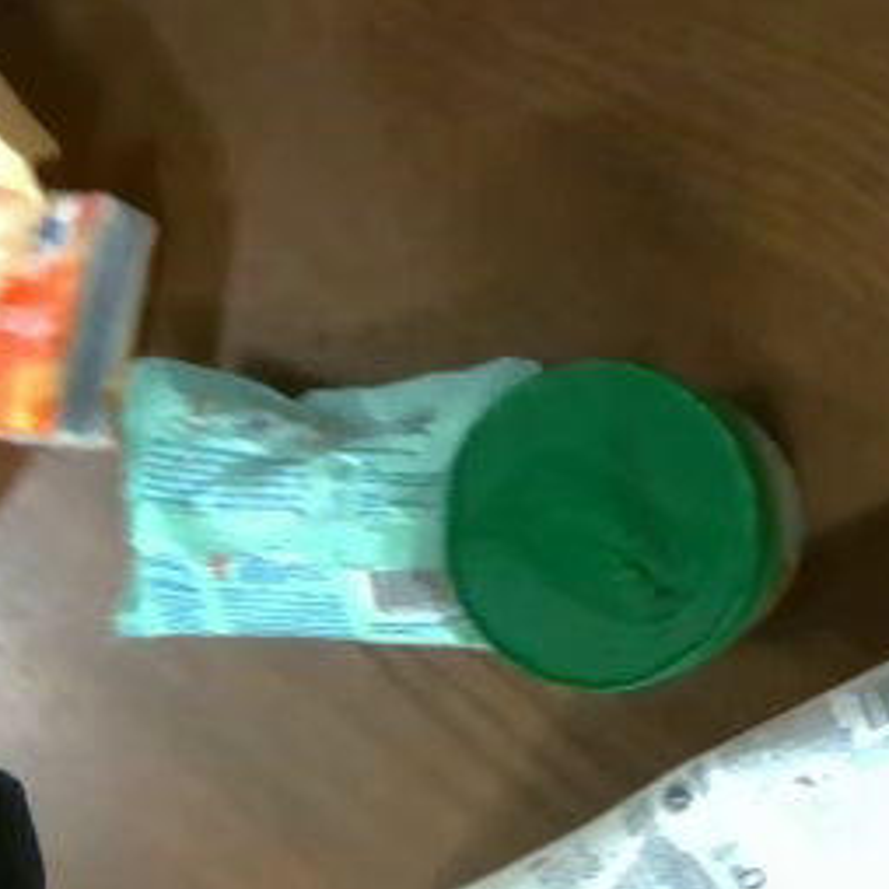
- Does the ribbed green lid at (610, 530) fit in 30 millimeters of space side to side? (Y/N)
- N
